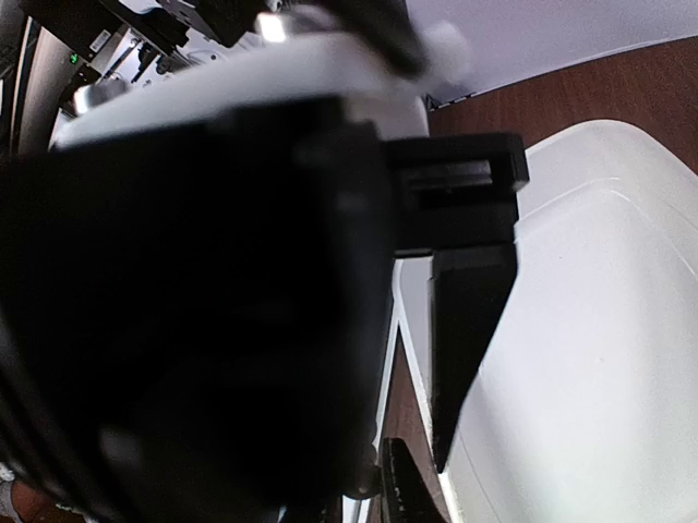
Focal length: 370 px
pixel (394, 469) z-depth (mm) ... 73
pixel (494, 178) z-depth (mm) ... 84
pixel (507, 96) z-depth (mm) ... 459
pixel (578, 398) z-depth (mm) ... 256
